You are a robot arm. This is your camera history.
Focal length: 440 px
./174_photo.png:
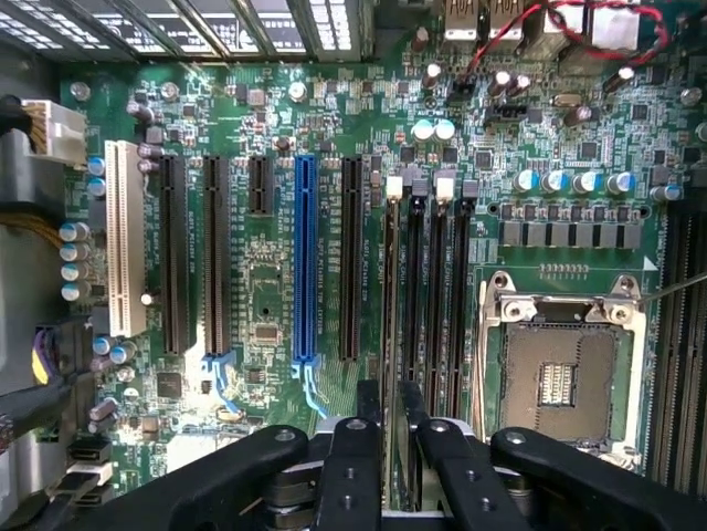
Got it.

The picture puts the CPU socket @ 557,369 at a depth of 0.196 metres.
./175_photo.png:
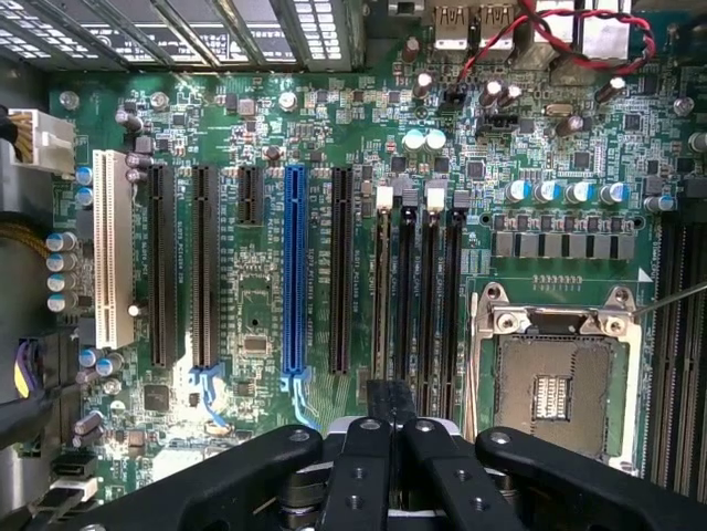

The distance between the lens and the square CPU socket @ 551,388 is 0.193 metres.
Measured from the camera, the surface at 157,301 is 0.190 metres away.
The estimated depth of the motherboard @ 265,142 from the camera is 0.191 metres.
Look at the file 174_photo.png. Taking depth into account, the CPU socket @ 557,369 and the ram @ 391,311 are 0.080 metres apart.
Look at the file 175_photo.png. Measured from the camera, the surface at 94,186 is 0.180 metres away.
